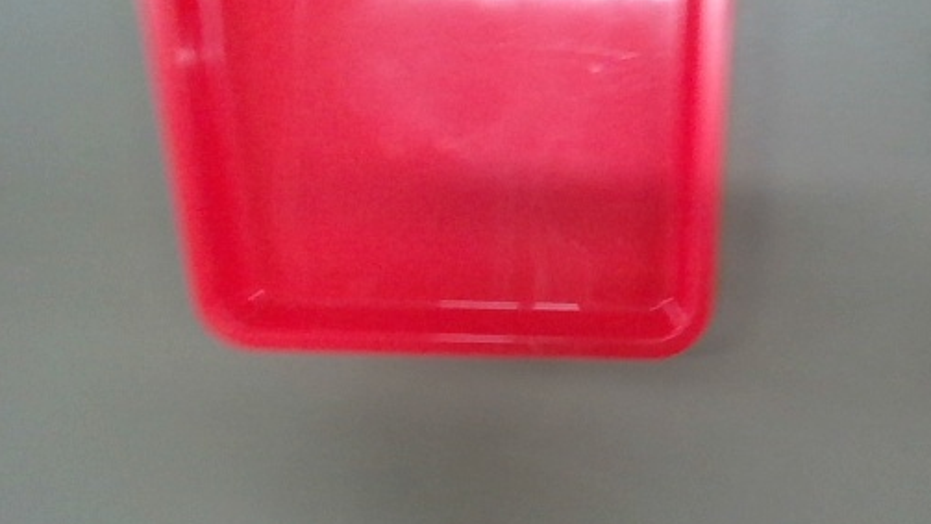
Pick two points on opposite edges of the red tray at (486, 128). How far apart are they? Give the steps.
Real size ≈ 33.6 cm
Opposite edges: (161, 128), (724, 128)
Apparent size = 724 - 161 = 563 px
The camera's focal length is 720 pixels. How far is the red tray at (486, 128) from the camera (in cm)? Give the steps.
Distance = focal length × real size / apparent size = 720 × 33.6 / 563 = 43.0 cm
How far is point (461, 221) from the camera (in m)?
0.466
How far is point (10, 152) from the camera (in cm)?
47.2
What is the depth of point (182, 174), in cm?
43.9
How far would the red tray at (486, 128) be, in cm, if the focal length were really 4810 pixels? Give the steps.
Distance = focal length × real size / apparent size = 4810 × 33.6 / 563 = 287.1 cm
